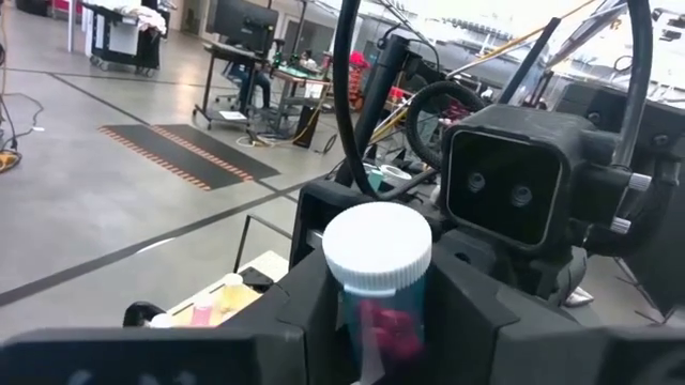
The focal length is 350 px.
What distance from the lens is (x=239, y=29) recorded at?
3845mm

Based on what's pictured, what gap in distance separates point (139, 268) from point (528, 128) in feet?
6.873

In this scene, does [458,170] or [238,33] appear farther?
[238,33]

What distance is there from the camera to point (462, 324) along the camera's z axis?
74mm

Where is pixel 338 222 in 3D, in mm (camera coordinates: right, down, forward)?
(-2, 7, 91)

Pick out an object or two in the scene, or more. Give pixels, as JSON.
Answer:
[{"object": "clear blue-tinted plastic medicine bottle", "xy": [377, 289]}]

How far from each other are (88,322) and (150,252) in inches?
21.54

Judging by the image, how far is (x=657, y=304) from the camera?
325.0 centimetres

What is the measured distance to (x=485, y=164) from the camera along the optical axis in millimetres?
135

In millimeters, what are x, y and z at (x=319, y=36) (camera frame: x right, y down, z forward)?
(-388, -2365, 5140)

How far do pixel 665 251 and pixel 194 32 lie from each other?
7504 mm

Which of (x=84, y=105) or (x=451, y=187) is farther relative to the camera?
(x=84, y=105)

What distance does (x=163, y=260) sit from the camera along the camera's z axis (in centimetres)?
193.6

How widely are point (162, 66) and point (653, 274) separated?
7.073m

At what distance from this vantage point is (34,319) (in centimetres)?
139.6

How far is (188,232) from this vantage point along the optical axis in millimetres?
2239

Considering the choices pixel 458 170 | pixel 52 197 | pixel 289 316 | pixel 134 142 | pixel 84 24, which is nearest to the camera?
pixel 289 316

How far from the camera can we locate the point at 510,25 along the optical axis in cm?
437.4
